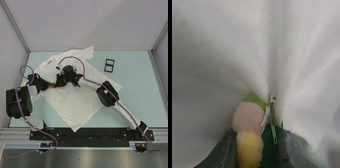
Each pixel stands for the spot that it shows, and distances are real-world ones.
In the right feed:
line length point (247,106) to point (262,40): 0.03 m
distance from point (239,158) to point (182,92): 0.03 m
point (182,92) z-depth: 0.13 m
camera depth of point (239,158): 0.13 m
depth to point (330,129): 0.20 m
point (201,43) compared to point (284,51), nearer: point (201,43)
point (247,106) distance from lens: 0.14 m
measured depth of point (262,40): 0.15 m
